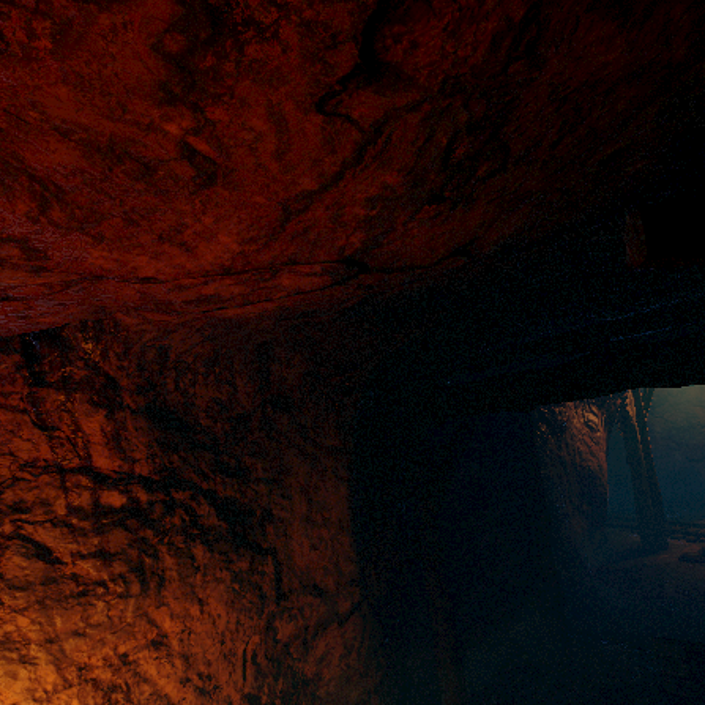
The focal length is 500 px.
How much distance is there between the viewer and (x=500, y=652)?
6511mm

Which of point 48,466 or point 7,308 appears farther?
point 48,466

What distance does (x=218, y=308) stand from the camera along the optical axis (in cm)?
287

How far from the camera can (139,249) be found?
2132 mm

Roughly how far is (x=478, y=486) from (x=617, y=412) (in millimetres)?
6106

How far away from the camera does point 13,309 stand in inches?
111

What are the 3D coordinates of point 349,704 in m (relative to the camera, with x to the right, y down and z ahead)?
(-0.04, 3.86, 5.15)

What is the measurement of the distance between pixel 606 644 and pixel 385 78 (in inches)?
325

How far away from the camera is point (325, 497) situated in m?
4.89

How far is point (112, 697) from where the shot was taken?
3448mm

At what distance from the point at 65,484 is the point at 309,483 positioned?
6.79 ft

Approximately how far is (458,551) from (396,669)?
159 cm

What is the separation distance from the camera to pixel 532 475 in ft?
23.7

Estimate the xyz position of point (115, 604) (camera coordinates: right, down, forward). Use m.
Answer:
(-1.67, 1.80, 3.57)

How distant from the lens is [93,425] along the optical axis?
3380mm

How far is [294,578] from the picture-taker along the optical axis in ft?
15.7

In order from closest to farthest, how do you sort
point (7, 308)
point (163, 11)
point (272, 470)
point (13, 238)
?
point (163, 11) → point (13, 238) → point (7, 308) → point (272, 470)

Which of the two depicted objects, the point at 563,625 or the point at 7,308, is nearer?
the point at 7,308

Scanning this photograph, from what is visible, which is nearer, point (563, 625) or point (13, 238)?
point (13, 238)

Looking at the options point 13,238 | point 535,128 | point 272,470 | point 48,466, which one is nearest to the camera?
point 535,128

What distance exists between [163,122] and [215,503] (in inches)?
136

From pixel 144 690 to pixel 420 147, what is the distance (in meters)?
4.09

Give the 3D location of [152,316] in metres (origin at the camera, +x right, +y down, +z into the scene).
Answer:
(-1.18, -0.19, 3.21)
